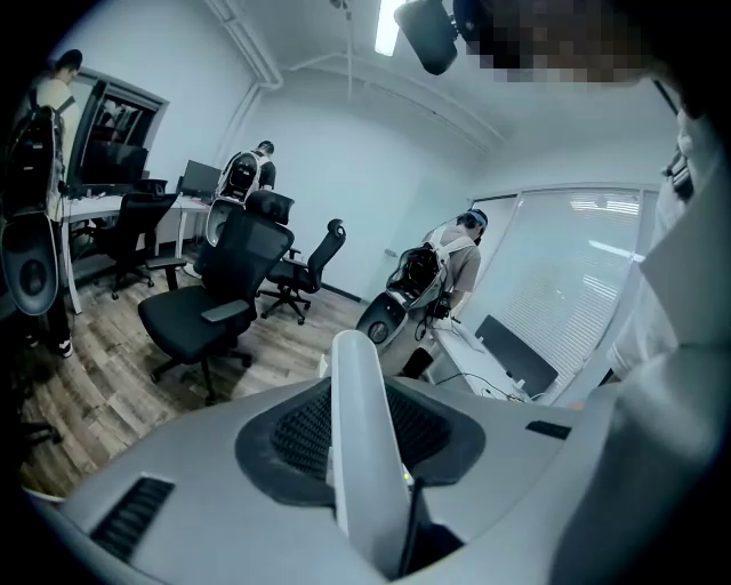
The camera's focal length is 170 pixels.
Which sits further from the lens, the surface at <484, 227> or the surface at <438, 190>?
The surface at <438, 190>
Report the depth value at the surface at <328, 134>.
1.97 m
Report the depth value at the surface at <481, 192>.
2.04 m
In three-dimensional space, how far apart are the surface at <350, 216> and the surface at <370, 166>?
0.82 m
Could you estimate how far the surface at <350, 216> is from the camera?
2.44 m
Camera distance of the surface at <294, 368>?
1.26 m
Please report the distance between the lens and the surface at <370, 166>.
2.19 m
